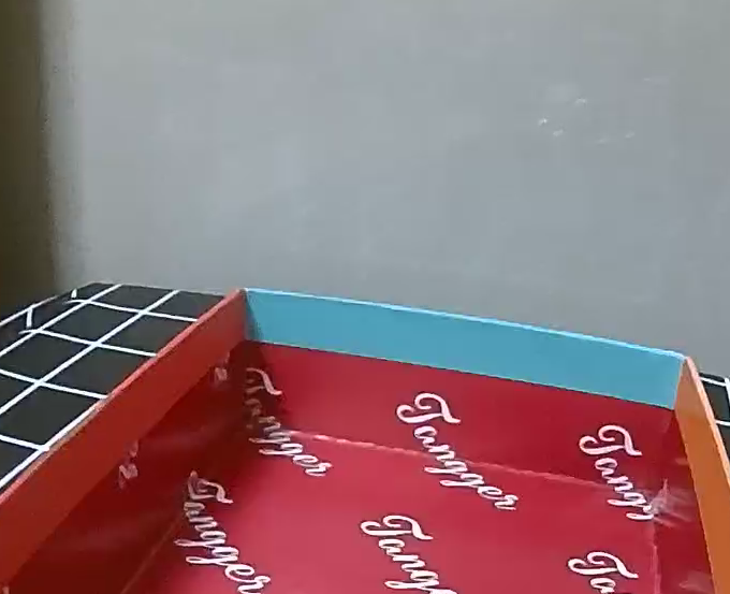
From where the picture was taken, pixel x=304, y=43 is about 45.8 centimetres away.
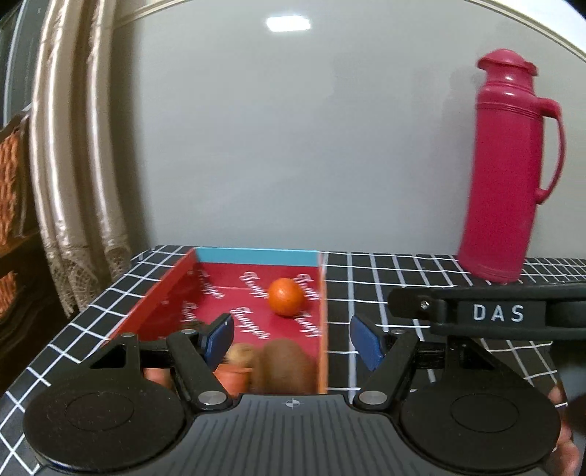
From where the picture was taken, pixel x=388, y=95 is about 39.1 centimetres away.
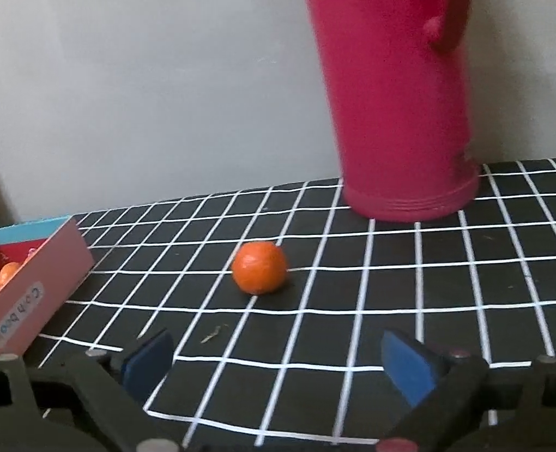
From where the picture was taken, pixel x=421, y=254 is about 28.7 centimetres away.
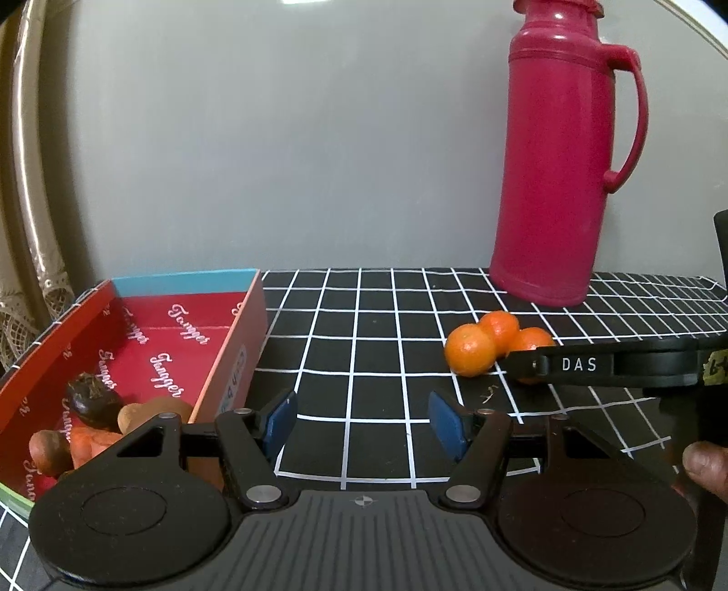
From where the picture was taken, pixel x=131, y=442 is about 7.2 centimetres away.
